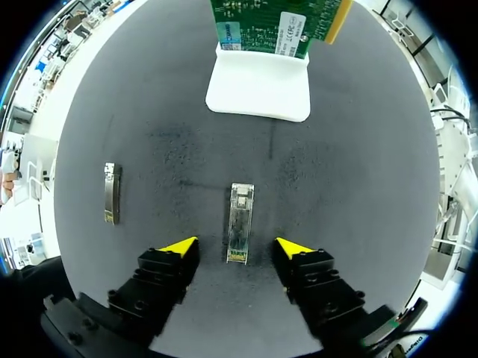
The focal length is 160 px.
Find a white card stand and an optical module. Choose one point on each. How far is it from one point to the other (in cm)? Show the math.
White card stand: at (257, 98), depth: about 10.6 cm
Optical module: at (239, 219), depth: about 10.4 cm
Gap in the image plane: about 8.9 cm
Depth gap = 10.6 - 10.4 = 0.2 cm
Straight-line distance = sqrt(gap in the image plane^2 + depth gap^2) = sqrt(8.9^2 + 0.2^2) = 8.9 cm
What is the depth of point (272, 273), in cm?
10.6
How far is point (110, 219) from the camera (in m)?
0.108
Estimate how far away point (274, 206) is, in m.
0.108
